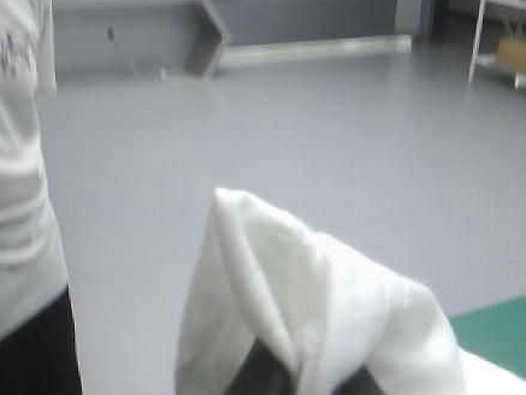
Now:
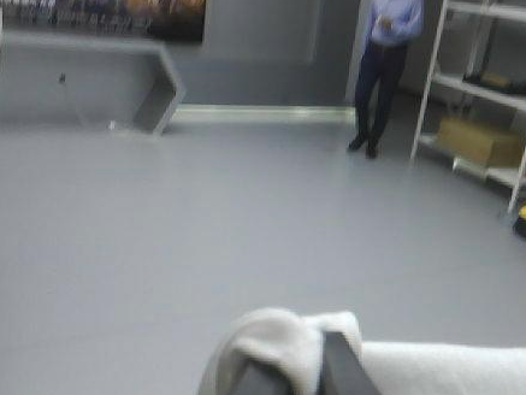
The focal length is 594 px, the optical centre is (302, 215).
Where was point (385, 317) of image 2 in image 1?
[451, 246]
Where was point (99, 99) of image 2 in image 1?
[148, 51]
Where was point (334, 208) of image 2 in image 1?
[391, 141]
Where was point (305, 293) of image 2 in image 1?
[368, 228]
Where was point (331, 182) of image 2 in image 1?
[386, 114]
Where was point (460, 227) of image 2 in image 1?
[525, 149]
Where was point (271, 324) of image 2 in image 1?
moved
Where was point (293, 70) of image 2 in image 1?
[338, 0]
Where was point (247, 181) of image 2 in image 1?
[300, 121]
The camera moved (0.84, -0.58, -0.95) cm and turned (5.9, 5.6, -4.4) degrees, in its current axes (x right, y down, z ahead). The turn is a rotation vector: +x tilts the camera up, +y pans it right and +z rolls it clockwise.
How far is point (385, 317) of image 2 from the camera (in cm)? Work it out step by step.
Match in image 1: (451, 246)
Lens distortion: small
With the camera's turn undone = (451, 246) rotated by (-5.9, -5.6, 4.4) degrees = (387, 316)
Disparity in x = 387 - 385 = 2 px, too small to triangulate
Depth by eye ≈ 277.6 cm
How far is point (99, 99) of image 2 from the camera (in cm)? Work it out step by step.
Match in image 1: (148, 51)
Lens distortion: small
With the camera's turn undone = (148, 51) rotated by (-5.9, -5.6, 4.4) degrees = (100, 98)
Disparity in x = 100 - 99 = 1 px, too small to triangulate
Depth by eye ≈ 489.6 cm
